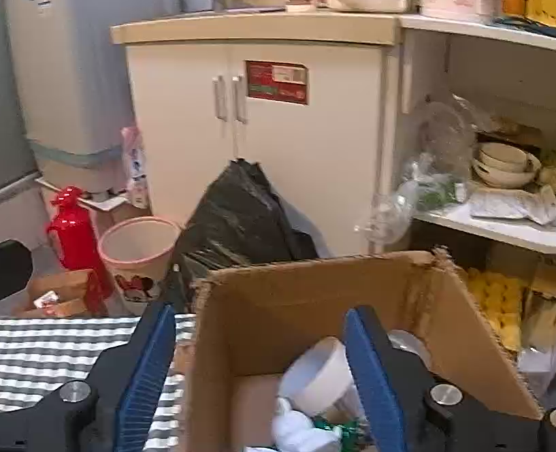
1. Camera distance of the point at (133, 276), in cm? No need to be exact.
107 cm
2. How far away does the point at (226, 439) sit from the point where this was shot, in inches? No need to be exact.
14 in
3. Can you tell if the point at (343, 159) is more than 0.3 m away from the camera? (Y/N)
Y
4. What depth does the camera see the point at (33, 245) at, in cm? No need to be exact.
148 cm
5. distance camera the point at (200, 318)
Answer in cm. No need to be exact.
32 cm
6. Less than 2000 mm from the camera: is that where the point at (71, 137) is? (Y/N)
Y
